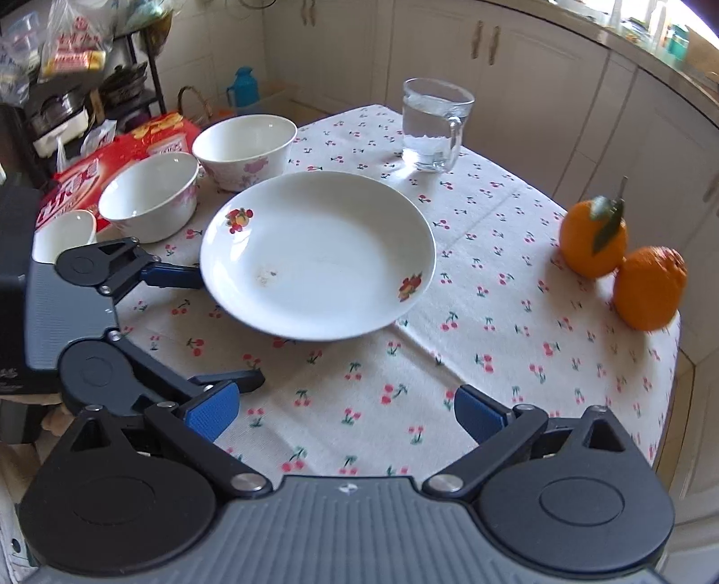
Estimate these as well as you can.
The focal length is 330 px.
The estimated depth of the smaller bowl near (64,233) from the camera is two hundred forty-four millimetres.
The distance from the camera to point (281,568) is thirty-five millimetres.
Point (390,80) lies at a distance from the red package near (112,166) of about one thousand seventy-four millimetres.
